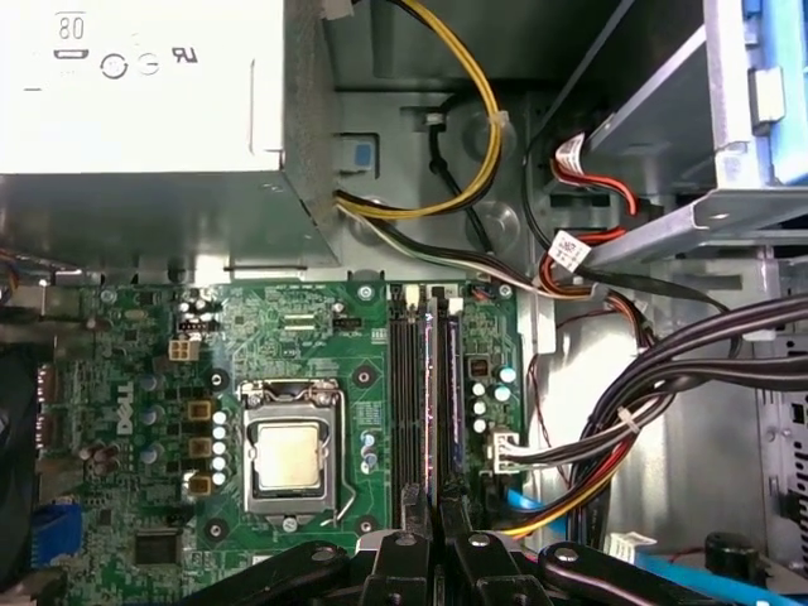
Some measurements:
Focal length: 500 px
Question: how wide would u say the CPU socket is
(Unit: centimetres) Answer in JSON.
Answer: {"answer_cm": 4.7}

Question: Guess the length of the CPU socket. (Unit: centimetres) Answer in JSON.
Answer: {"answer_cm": 6.6}

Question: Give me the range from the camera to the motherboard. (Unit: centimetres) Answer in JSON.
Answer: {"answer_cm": 25.2}

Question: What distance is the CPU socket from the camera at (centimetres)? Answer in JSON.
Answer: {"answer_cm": 24.8}

